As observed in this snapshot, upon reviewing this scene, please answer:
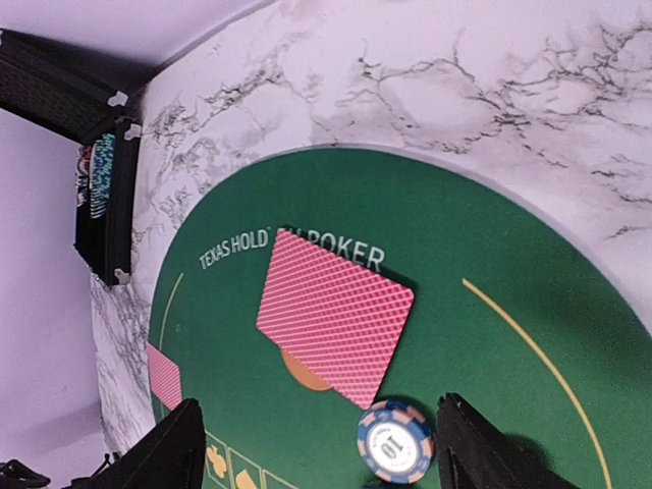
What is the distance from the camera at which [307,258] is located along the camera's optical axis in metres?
0.183

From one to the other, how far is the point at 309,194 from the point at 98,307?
57.9 cm

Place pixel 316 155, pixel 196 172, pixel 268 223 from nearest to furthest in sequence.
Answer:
pixel 316 155
pixel 268 223
pixel 196 172

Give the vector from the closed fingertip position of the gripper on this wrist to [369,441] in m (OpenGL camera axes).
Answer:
(0.024, -0.044, -0.055)

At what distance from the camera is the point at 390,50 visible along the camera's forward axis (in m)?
0.152

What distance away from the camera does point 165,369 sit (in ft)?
1.066

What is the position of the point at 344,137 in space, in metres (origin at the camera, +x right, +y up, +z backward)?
(0.014, 0.053, -0.172)

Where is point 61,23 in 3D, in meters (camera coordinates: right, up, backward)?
(-0.271, 0.230, -0.252)

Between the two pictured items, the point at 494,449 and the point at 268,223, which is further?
the point at 268,223

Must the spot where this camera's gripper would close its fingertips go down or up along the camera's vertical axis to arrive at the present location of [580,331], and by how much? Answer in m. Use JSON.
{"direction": "up", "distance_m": 0.021}

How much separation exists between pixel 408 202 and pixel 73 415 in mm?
911

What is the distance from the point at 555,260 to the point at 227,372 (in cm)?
22.3

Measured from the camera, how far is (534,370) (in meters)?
0.107

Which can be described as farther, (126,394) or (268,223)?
(126,394)

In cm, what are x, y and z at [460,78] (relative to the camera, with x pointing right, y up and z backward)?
(6.0, 6.9, -12.9)

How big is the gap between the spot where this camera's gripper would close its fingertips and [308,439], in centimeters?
11.3

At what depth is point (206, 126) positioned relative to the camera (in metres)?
0.269

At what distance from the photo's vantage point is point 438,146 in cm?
13.7

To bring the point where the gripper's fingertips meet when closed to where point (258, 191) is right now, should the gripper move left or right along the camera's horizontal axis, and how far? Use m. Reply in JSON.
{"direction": "left", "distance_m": 0.038}

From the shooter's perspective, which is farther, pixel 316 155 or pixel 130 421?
pixel 130 421

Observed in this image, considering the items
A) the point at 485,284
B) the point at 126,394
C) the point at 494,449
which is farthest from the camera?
the point at 126,394

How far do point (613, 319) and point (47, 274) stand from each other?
823 millimetres

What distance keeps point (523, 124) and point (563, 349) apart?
0.276 ft

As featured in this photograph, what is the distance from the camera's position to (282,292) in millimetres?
195

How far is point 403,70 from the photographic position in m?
0.147

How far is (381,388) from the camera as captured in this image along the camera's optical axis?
6.02 inches

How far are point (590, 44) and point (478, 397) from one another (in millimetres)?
146
